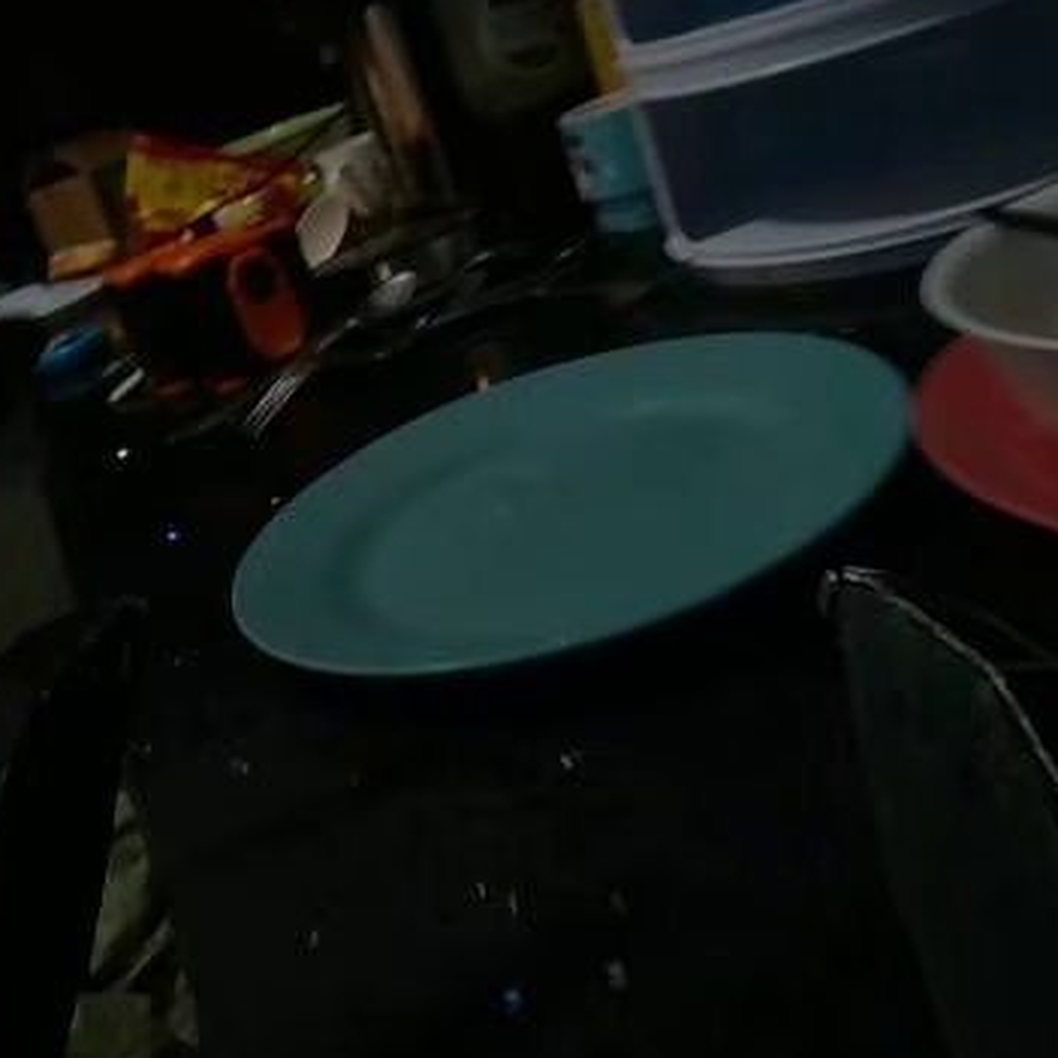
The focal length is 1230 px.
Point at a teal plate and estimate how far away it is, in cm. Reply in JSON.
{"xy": [589, 495], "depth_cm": 39.9}
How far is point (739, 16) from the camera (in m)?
0.559
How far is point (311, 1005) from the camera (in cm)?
22.6
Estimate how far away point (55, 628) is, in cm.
9.5
